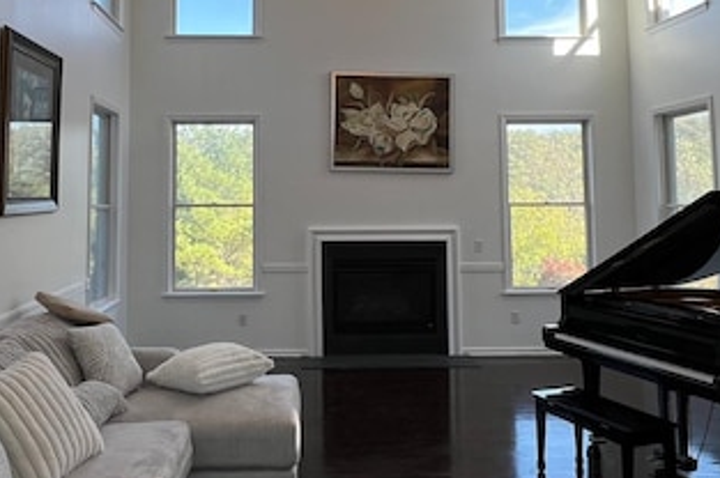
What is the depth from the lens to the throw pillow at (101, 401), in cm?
325.8
